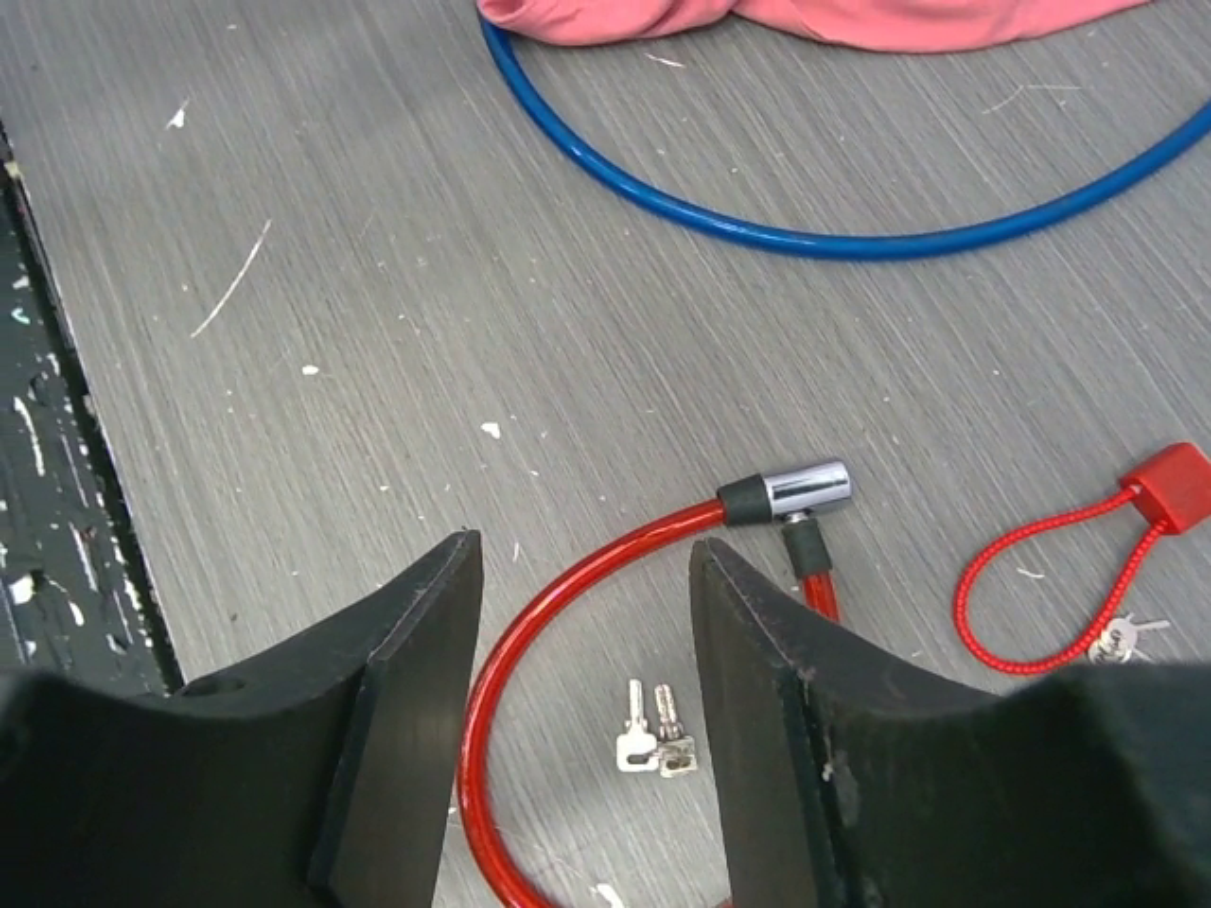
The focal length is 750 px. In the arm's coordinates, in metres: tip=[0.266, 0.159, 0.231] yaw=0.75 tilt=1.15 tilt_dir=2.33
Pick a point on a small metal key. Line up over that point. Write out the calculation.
Small metal key: pixel (678, 757)
Where the gripper would land: (604, 623)
Gap right in the image: about 0.034 m
Gap up in the image: about -0.062 m
Image right, in the arm's axes = (cos(yaw), sin(yaw)) = (cos(0.75), sin(0.75)) = (0.732, 0.682)
Image up, in the arm's axes = (-sin(yaw), cos(yaw)) = (-0.682, 0.732)
Move = gap right * image right + gap up * image up = 0.034 * (0.732, 0.682) + (-0.062) * (-0.682, 0.732) = (0.067, -0.022) m
New position = tip + move = (0.266, 0.159) + (0.067, -0.022) = (0.333, 0.137) m
Distance to move = sqrt(0.067^2 + (-0.022)^2) = 0.071 m
Lined up to begin with (within 0.02 m)? 0.071 >= 0.02, so no
